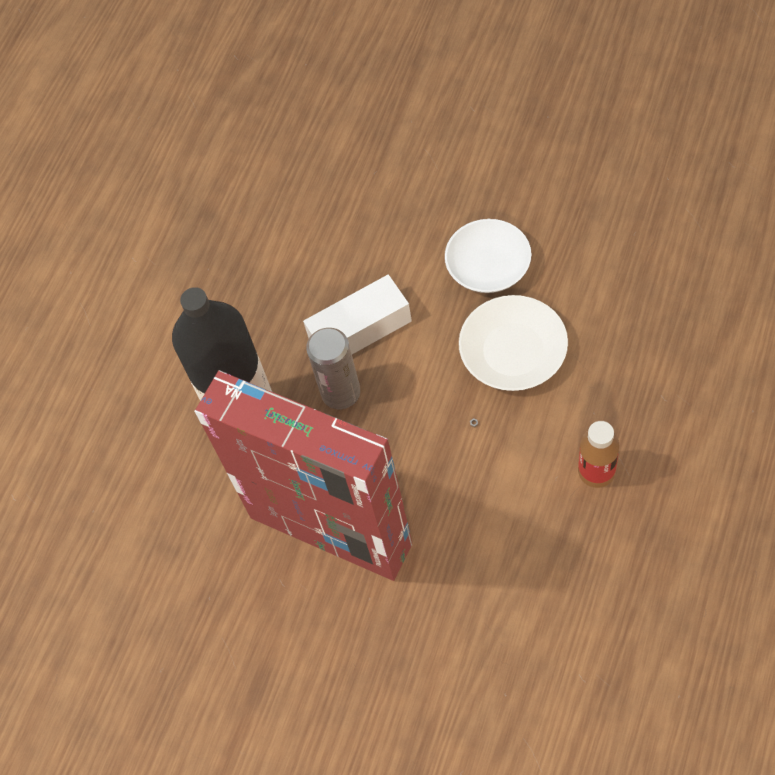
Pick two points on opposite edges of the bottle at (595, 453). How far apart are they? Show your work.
Actual span ≈ 4.5 cm
Endpoints: (580, 452), (618, 455)
Apparent span = sqrt((618 - 580)^2 + (455 - 452)^2) = 38 px
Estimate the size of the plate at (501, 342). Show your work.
Actual span ≈ 14.2 cm
Endpoints: (459, 342), (567, 342)
Apparent span = 567 - 459 = 108 px
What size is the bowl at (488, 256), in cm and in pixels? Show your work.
Actual span ≈ 11.6 cm
Endpoints: (445, 256), (530, 256)
Apparent span = 530 - 445 = 85 px
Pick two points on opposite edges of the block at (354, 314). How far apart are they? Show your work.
Actual span ≈ 7.0 cm
Endpoints: (345, 297), (370, 343)
Apparent span = sqrt((370 - 345)^2 + (343 - 297)^2) = 52 px
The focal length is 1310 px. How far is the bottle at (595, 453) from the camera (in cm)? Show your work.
Depth = focal length * actual span / apparent span = 1310 * 4.5 / 38 = 155.1 cm
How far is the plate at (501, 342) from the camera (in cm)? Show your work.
Depth = focal length * actual span / apparent span = 1310 * 14.2 / 108 = 172.2 cm
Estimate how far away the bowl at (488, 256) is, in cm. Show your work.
Depth = focal length * actual span / apparent span = 1310 * 11.6 / 85 = 178.8 cm
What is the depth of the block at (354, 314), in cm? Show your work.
Depth = focal length * actual span / apparent span = 1310 * 7.0 / 52 = 176.3 cm
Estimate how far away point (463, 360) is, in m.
1.717
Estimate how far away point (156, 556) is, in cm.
166.0
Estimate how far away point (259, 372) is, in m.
1.602
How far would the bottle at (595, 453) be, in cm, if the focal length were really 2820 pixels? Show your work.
Depth = focal length * actual span / apparent span = 2820 * 4.5 / 38 = 333.9 cm
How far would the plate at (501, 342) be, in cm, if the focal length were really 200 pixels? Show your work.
Depth = focal length * actual span / apparent span = 200 * 14.2 / 108 = 26.3 cm
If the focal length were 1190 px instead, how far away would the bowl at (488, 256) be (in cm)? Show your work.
Depth = focal length * actual span / apparent span = 1190 * 11.6 / 85 = 162.4 cm
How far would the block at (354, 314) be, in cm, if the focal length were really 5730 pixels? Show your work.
Depth = focal length * actual span / apparent span = 5730 * 7.0 / 52 = 771.3 cm
